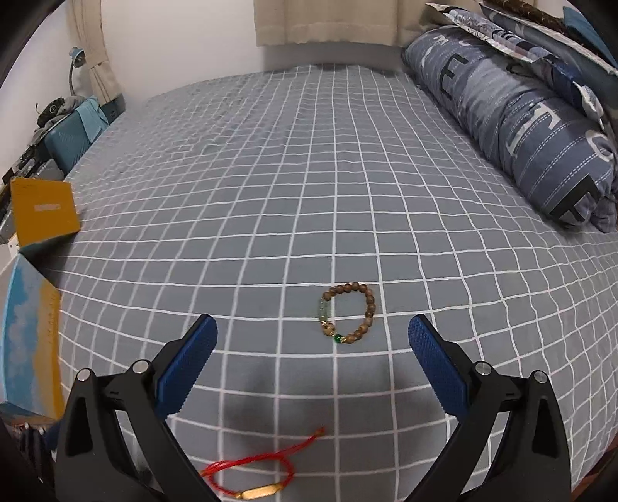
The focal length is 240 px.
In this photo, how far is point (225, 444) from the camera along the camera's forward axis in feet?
0.467

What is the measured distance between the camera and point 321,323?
0.214 meters

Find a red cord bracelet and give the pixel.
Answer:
[251, 475]

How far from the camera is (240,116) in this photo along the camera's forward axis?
592 millimetres

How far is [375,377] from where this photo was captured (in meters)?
0.181

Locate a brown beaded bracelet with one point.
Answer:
[348,315]

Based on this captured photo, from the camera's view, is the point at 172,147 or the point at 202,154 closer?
the point at 202,154

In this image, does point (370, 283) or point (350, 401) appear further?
point (370, 283)

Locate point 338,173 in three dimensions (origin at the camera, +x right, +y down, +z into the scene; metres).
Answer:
(0.038, -0.131, 0.383)

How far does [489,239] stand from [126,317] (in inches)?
18.88

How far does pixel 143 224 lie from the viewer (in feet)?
1.055

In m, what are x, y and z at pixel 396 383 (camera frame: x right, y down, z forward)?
(0.070, 0.115, 0.176)

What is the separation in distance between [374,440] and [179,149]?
67.4cm

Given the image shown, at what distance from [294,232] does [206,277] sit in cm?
11.9

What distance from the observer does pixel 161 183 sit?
0.401 meters

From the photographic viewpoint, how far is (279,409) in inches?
6.55

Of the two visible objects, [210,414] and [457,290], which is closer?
[210,414]

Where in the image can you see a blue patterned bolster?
(522,116)

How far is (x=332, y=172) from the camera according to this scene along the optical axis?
0.385m

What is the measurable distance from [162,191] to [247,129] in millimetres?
270
